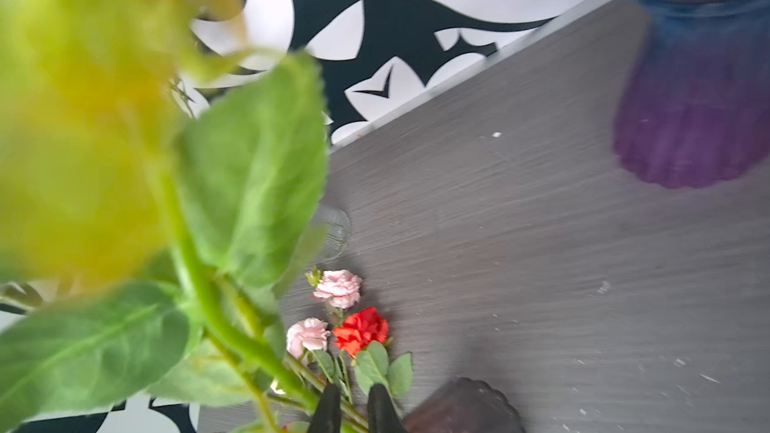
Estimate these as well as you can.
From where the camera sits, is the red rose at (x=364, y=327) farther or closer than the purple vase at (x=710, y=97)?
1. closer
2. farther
2
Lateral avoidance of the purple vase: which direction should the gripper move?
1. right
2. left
2
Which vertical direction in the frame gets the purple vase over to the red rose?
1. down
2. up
1
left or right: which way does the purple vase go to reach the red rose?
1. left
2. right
1
